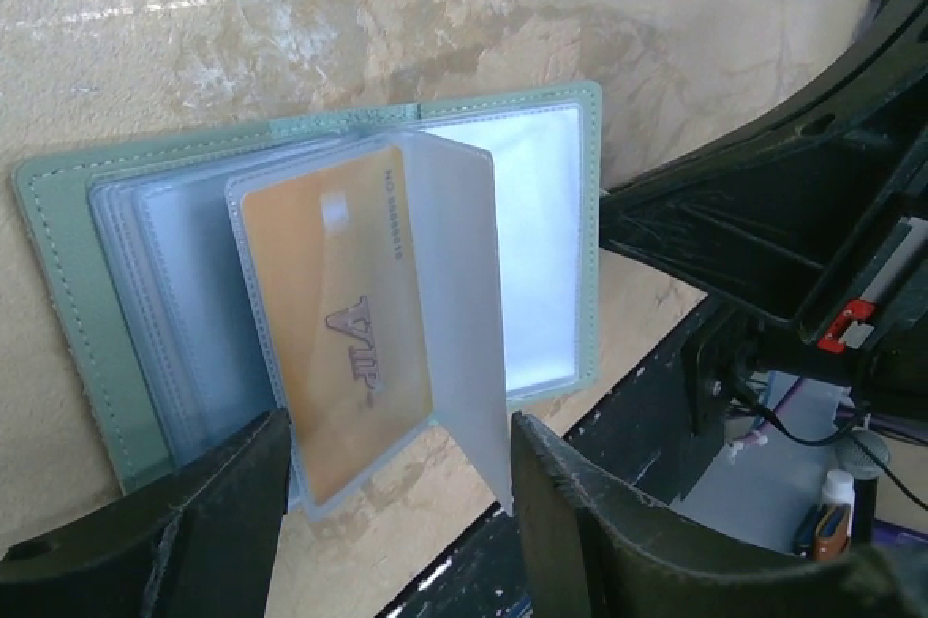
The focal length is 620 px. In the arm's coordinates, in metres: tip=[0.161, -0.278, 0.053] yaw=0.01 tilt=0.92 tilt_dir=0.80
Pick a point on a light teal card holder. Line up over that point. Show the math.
Light teal card holder: pixel (54, 184)
Going straight down, the gripper lands at: (341, 400)
Offset right in the image ≈ -0.057 m
Offset up in the image ≈ 0.057 m
Image right, in the arm's axes = (cos(yaw), sin(yaw)) = (cos(0.01), sin(0.01)) = (1.000, 0.010)
Image up, in the arm's axes = (-sin(yaw), cos(yaw)) = (-0.010, 1.000)
Move = offset right × image right + offset up × image up = -0.057 × (1.000, 0.010) + 0.057 × (-0.010, 1.000) = (-0.058, 0.056) m
Goal = tip + move = (0.161, -0.278) + (-0.058, 0.056) = (0.103, -0.222) m
Distance to move = √((-0.058)² + 0.056²) = 0.081 m
Lined up before the move (within 0.02 m)? 0.081 ≥ 0.02, so no
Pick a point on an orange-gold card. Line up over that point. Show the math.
Orange-gold card: pixel (329, 231)
Going straight down, the gripper lands at: (341, 400)
Offset right in the image ≈ -0.005 m
Offset up in the image ≈ 0.045 m
Image right, in the arm's axes = (cos(yaw), sin(yaw)) = (cos(0.01), sin(0.01)) = (1.000, 0.010)
Image up, in the arm's axes = (-sin(yaw), cos(yaw)) = (-0.010, 1.000)
Move = offset right × image right + offset up × image up = -0.005 × (1.000, 0.010) + 0.045 × (-0.010, 1.000) = (-0.005, 0.045) m
Goal = tip + move = (0.161, -0.278) + (-0.005, 0.045) = (0.156, -0.233) m
Distance to move = √((-0.005)² + 0.045²) = 0.045 m
Lined up before the move (within 0.02 m)? 0.045 ≥ 0.02, so no
